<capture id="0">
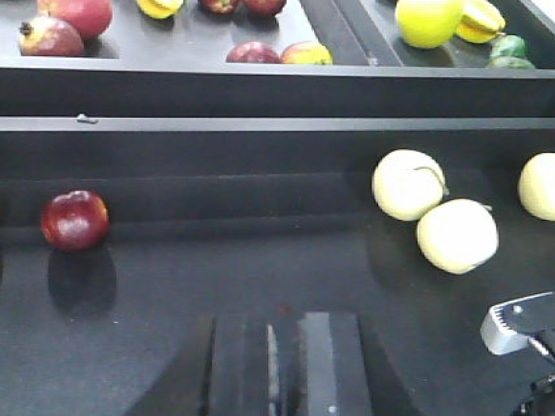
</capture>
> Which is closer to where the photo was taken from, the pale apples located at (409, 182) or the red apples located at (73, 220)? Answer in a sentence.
The red apples are the nearer one.
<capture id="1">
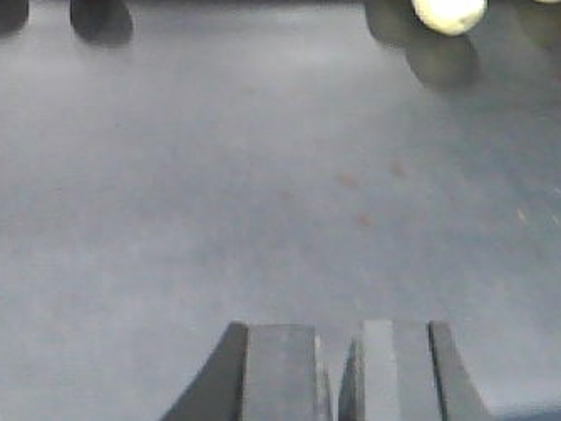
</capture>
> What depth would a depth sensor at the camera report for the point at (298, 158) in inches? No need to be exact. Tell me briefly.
Close to 29 inches.
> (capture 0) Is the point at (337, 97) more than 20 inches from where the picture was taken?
Yes
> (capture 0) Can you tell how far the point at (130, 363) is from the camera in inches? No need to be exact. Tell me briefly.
Somewhere near 22 inches.
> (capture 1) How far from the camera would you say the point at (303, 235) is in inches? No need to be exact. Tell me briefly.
About 27 inches.
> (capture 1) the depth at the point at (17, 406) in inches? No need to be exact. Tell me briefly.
Depth: 21 inches.
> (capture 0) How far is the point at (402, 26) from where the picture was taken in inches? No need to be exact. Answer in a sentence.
I'd say 41 inches.
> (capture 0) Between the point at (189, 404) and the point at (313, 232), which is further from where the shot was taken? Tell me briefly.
the point at (313, 232)
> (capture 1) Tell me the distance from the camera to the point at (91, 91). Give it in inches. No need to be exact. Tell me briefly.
31 inches, roughly.
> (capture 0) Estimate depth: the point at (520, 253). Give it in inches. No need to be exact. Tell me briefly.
Looks like 29 inches.
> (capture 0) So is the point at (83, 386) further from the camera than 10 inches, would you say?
Yes
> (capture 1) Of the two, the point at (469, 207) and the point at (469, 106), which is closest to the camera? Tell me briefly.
the point at (469, 207)
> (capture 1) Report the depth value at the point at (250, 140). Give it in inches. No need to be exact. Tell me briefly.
Estimated at 30 inches.
